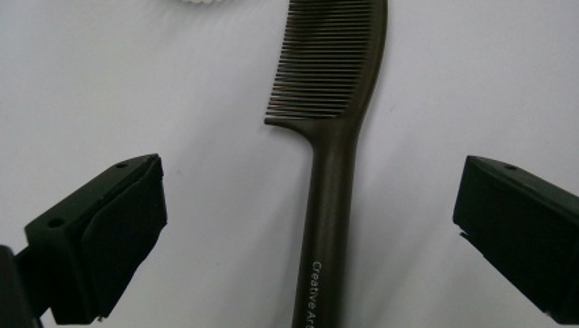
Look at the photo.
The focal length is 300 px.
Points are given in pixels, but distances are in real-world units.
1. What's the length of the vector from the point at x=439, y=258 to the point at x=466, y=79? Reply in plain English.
85mm or so.
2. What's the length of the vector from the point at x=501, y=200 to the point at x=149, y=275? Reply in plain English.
147mm or so.
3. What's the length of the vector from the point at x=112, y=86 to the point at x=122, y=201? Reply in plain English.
129mm or so.
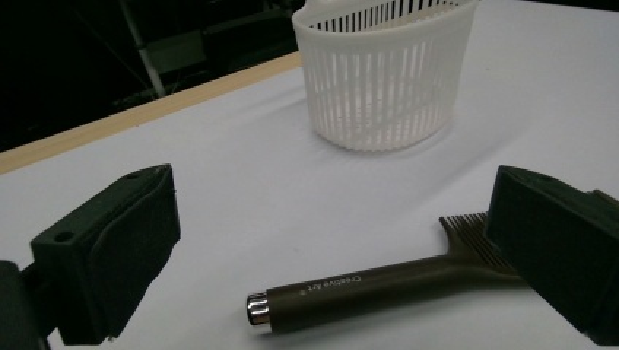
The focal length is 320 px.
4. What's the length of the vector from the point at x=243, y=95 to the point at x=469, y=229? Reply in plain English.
265mm or so.
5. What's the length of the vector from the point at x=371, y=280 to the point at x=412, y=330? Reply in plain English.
29mm or so.
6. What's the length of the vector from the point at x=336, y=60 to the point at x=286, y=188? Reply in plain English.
93mm or so.
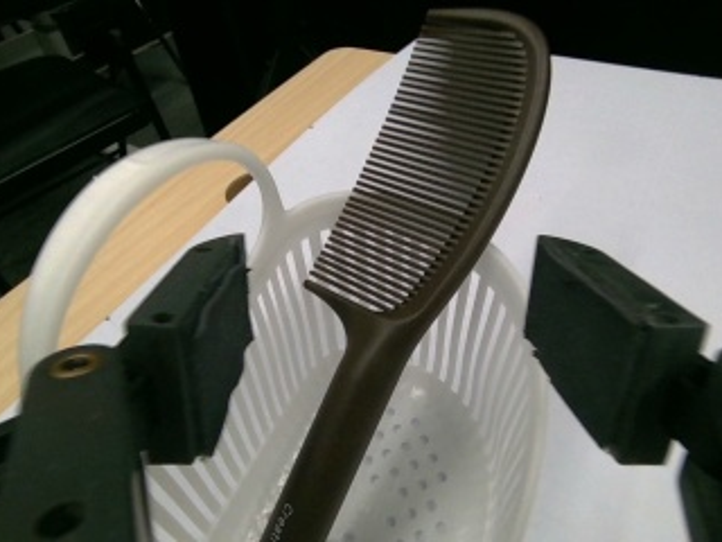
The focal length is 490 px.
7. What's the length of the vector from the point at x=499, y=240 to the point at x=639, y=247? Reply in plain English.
77mm or so.
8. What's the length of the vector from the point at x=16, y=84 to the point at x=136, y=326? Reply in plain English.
1217mm or so.
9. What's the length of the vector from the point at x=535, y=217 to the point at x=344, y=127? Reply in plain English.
166mm or so.
